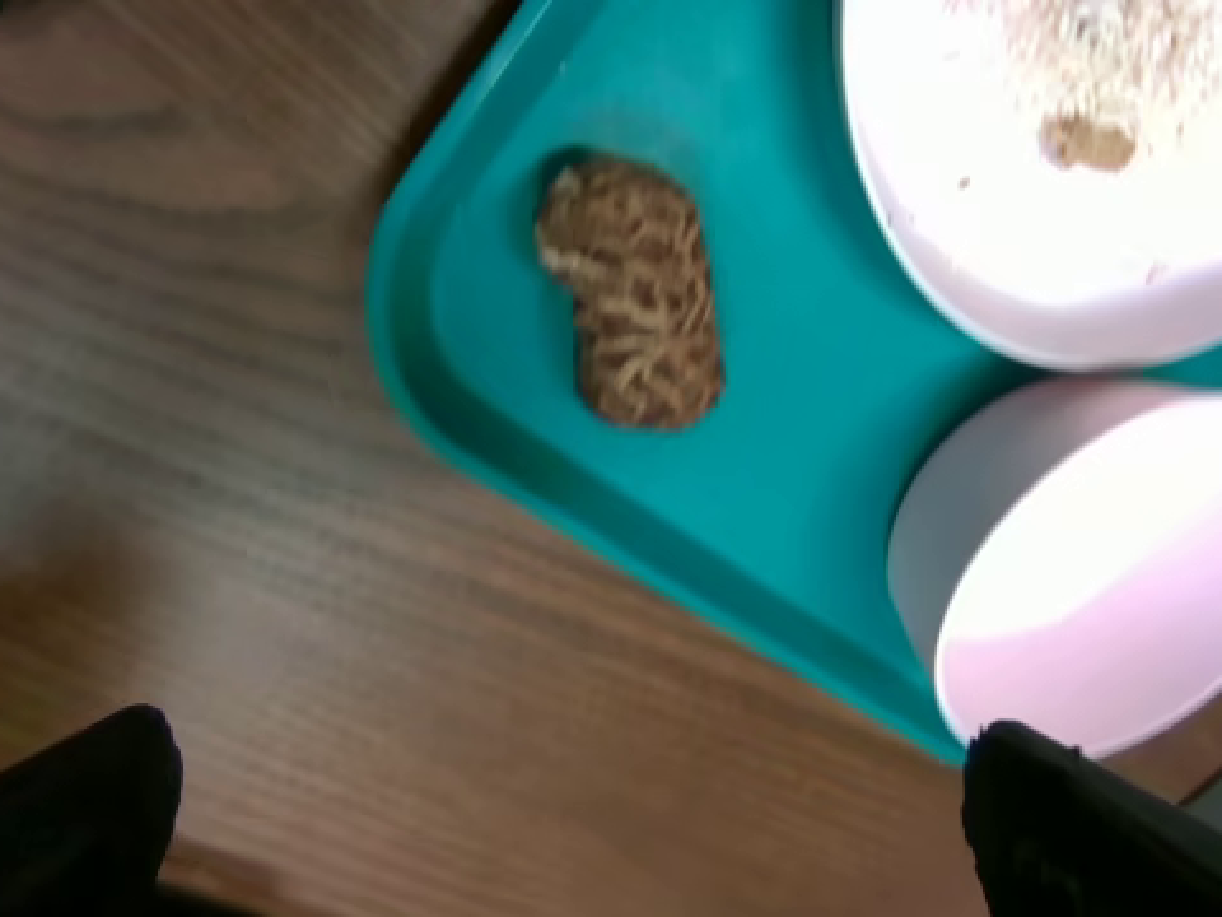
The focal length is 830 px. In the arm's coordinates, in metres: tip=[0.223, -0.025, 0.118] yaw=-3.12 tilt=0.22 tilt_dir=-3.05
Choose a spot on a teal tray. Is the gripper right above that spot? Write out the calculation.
Teal tray: at (739, 508)
Spot straight below the gripper: (461, 388)
Offset right in the picture ≈ 0.079 m
Offset up in the picture ≈ -0.044 m
Picture right, in the arm's axes = (cos(yaw), sin(yaw)) = (cos(-3.12), sin(-3.12)) = (-1.000, -0.022)
Picture up, in the arm's axes = (-sin(yaw), cos(yaw)) = (0.022, -1.000)
Move = offset right * picture right + offset up * picture up = 0.079 * (-1.000, -0.022) + (-0.044) * (0.022, -1.000) = (-0.080, 0.042) m
New position = tip + move = (0.223, -0.025) + (-0.080, 0.042) = (0.143, 0.017) m
Distance to move = sqrt((-0.080)^2 + 0.042^2) = 0.090 m
Lined up (within 0.02 m)? 0.090 >= 0.02, so no
